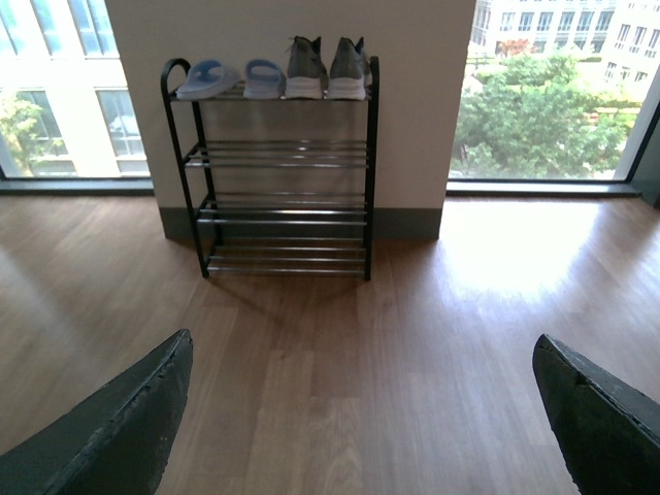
Can you tell how far point (77, 343) is from the camera? A rough figure will do. Use a full sentence.
The depth at point (77, 343) is 1039 millimetres.
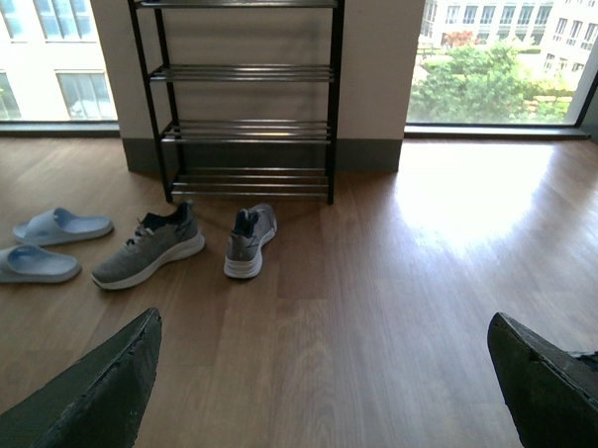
Can you tell how far point (343, 211) is from the camera? A rough figure will do. Use a full sentence.
The depth at point (343, 211) is 1159 millimetres.
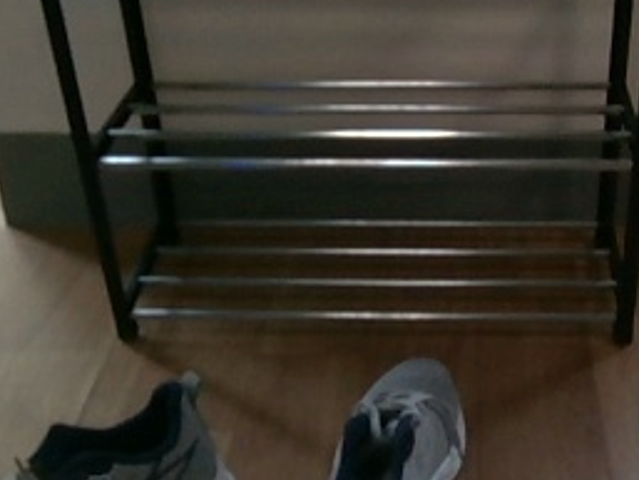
Can you tell how far point (53, 294) is from the camera? A rough figure will do. Use a full sentence.
The depth at point (53, 294) is 1100 millimetres.
